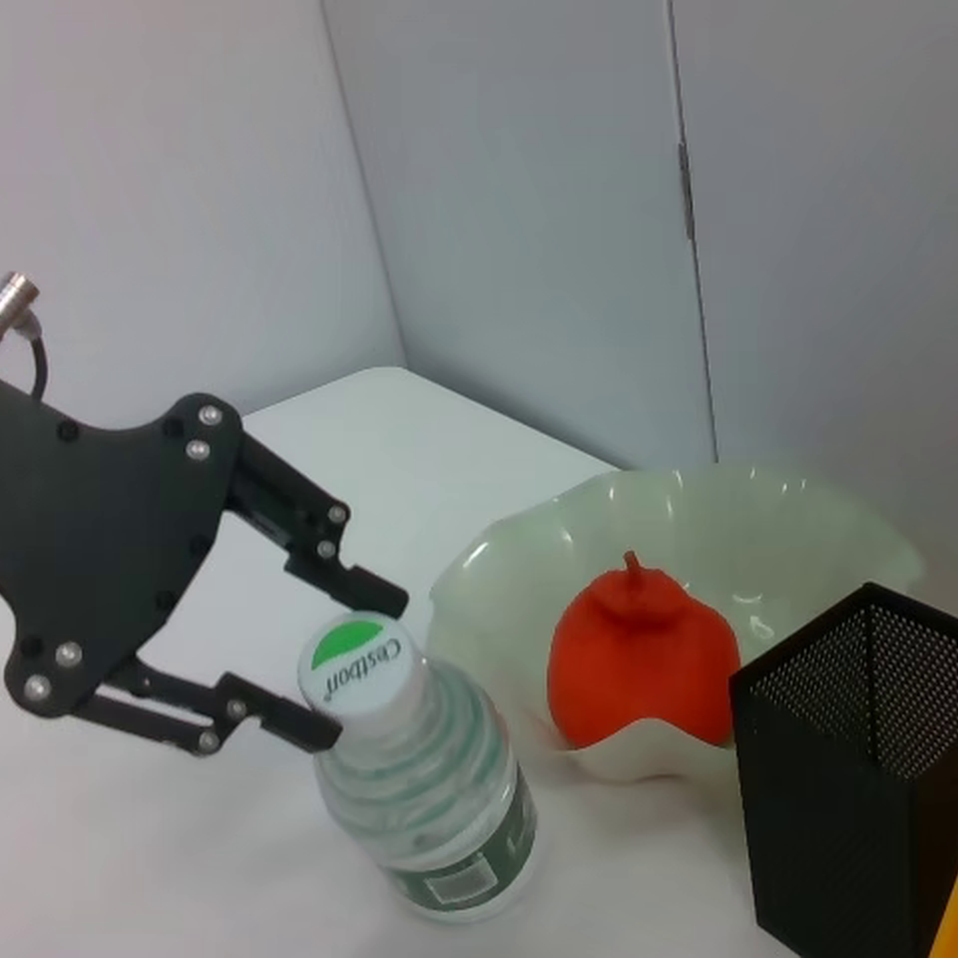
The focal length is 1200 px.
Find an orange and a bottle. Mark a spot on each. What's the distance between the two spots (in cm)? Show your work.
Orange: pixel (635, 651), depth ≈ 50.5 cm
Bottle: pixel (430, 817), depth ≈ 42.1 cm
Gap across the image ≈ 8.8 cm
Depth gap = 50.5 − 42.1 = 8.4 cm
Straight-line distance = √(gap across the image² + depth gap²) = √(8.8² + 8.4²) = 12.2 cm
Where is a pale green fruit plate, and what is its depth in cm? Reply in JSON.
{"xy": [807, 531], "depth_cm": 58.3}
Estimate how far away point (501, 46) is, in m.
0.691
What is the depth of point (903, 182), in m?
0.491
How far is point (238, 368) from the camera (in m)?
0.924
